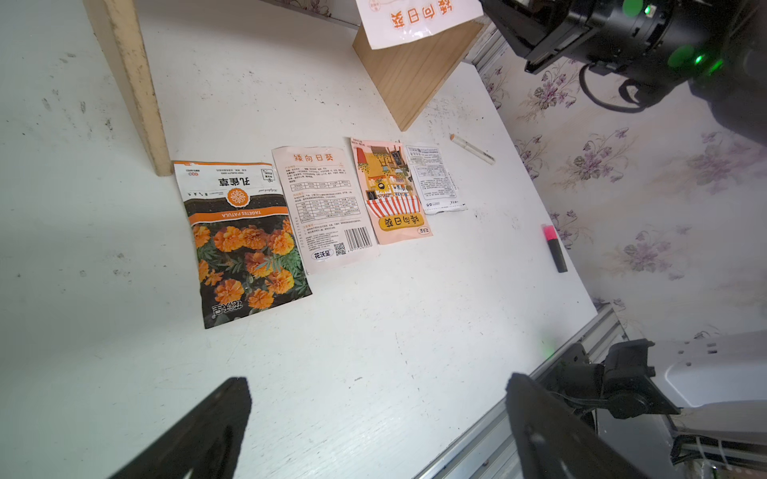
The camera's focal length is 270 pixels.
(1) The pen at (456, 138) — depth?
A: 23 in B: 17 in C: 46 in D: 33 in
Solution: A
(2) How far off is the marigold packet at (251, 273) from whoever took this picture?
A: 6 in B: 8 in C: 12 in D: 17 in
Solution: C
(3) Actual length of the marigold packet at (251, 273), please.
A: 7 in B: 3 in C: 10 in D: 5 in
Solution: A
